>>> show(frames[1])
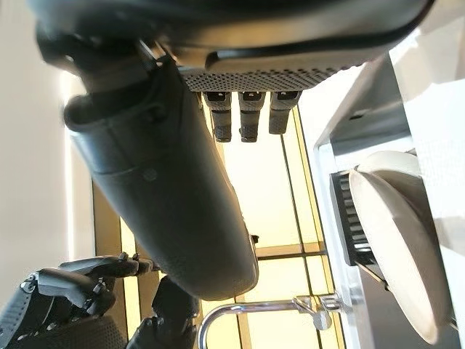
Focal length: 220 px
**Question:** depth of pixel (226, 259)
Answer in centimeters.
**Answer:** About 7.4 centimetres

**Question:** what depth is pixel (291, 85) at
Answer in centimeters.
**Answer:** About 8.5 centimetres

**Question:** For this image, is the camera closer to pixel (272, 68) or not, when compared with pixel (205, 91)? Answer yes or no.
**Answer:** Yes

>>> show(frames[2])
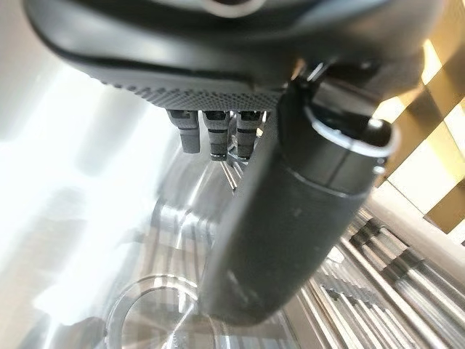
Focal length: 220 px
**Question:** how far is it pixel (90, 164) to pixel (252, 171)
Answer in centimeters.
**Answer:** About 36.0 centimetres

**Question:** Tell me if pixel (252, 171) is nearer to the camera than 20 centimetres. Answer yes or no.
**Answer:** Yes

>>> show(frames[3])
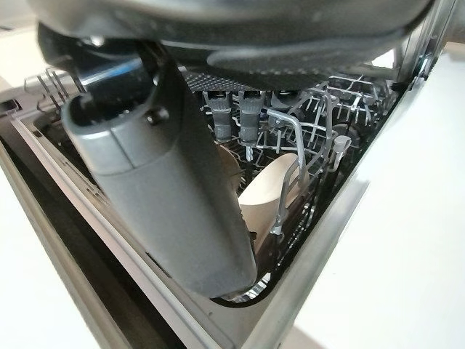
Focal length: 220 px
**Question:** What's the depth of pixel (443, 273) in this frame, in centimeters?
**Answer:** About 14.3 centimetres

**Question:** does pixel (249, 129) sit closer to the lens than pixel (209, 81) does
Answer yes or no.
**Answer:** No

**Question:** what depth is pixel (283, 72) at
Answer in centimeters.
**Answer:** About 6.3 centimetres

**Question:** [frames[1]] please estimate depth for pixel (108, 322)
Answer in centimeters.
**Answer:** About 17.2 centimetres

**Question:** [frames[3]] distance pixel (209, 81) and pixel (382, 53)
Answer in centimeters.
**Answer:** About 5.1 centimetres

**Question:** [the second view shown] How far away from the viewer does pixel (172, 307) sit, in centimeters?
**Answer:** About 27.0 centimetres

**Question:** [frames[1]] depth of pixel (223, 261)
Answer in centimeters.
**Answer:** About 7.4 centimetres

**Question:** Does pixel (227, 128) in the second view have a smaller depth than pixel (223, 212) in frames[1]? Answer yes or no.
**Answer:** No

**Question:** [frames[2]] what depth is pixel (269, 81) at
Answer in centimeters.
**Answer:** About 5.5 centimetres

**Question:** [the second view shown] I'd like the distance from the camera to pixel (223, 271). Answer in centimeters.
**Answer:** About 7.2 centimetres

